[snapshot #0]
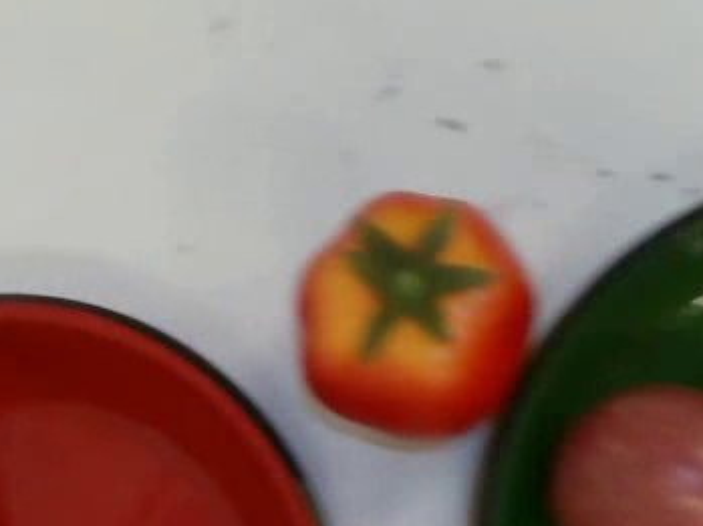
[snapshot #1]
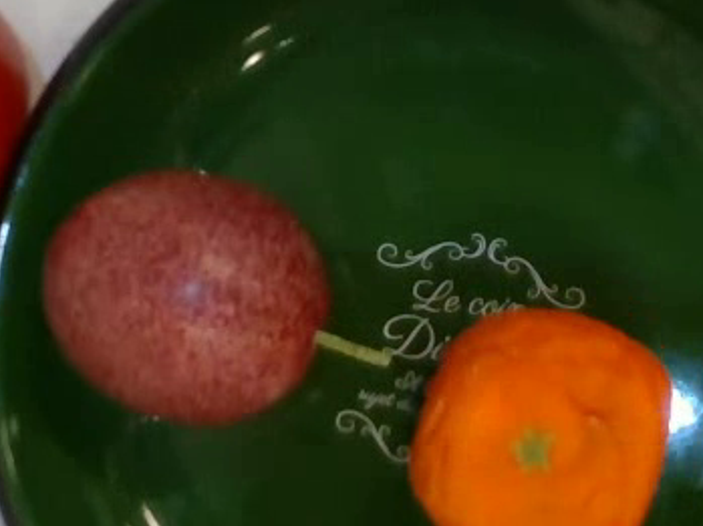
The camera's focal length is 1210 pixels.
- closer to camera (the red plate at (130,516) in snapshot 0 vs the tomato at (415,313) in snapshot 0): The tomato.
